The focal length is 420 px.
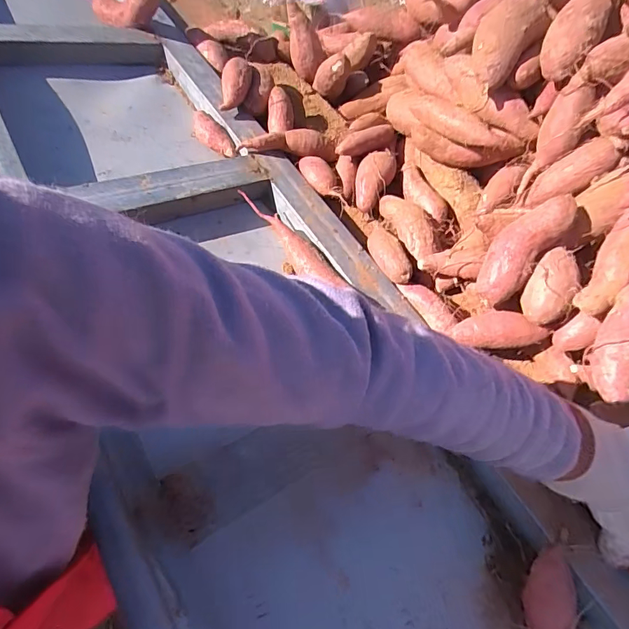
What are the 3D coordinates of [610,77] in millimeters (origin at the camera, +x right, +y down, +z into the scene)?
(291, -238, 450)

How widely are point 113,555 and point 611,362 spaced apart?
0.474m

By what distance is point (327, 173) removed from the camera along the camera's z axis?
23.68 inches

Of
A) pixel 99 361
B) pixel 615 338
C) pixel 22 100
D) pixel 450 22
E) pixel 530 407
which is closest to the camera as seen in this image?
pixel 99 361

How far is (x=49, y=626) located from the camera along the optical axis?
1.274 feet

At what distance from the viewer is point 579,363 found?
49.2cm

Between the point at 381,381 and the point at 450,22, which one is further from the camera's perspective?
the point at 450,22

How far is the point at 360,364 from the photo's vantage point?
0.804 ft

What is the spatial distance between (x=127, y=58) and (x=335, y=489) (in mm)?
725

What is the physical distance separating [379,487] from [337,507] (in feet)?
0.171

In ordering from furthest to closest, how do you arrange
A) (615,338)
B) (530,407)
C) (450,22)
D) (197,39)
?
(197,39) → (450,22) → (615,338) → (530,407)

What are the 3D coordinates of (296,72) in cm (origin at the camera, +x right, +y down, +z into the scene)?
(-3.6, -45.2, 76.6)

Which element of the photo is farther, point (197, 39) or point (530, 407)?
point (197, 39)

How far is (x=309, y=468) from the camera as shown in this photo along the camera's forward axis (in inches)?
15.40

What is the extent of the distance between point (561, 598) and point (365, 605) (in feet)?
0.550

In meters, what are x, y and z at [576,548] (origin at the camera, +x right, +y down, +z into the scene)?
(0.232, 0.209, 0.429)

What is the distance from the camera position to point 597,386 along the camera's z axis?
1.531 ft

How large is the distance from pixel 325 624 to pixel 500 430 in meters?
0.208

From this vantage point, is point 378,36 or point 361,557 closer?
point 361,557

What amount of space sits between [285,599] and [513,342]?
338 mm

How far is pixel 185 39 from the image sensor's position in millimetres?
723

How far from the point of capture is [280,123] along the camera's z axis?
2.151 ft

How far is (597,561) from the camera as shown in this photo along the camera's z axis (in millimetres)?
432
